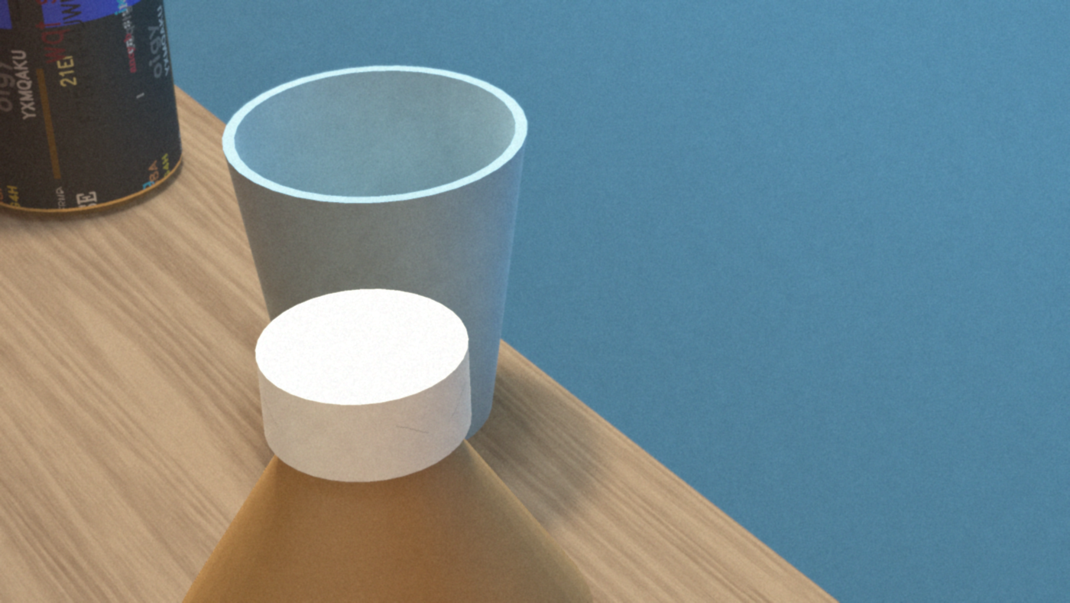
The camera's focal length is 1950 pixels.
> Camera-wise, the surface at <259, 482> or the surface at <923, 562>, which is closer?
the surface at <259, 482>
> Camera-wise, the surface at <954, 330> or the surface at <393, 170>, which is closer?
the surface at <393, 170>
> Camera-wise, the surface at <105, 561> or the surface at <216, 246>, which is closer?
the surface at <105, 561>
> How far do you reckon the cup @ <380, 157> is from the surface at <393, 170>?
5mm
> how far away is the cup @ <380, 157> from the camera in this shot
559mm
